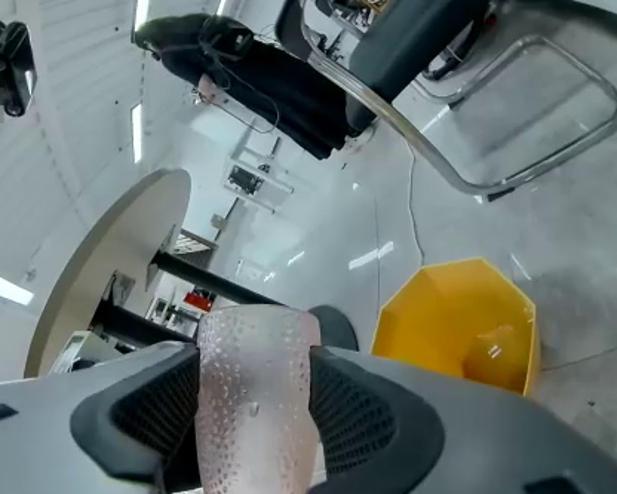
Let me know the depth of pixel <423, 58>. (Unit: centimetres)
About 30.7cm.
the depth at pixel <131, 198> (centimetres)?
About 30.8cm.
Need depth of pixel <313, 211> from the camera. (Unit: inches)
About 64.0in.
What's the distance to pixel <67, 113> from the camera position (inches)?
About 57.5in.
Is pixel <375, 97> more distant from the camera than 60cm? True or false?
False.
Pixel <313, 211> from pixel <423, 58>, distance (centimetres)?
About 133.1cm.
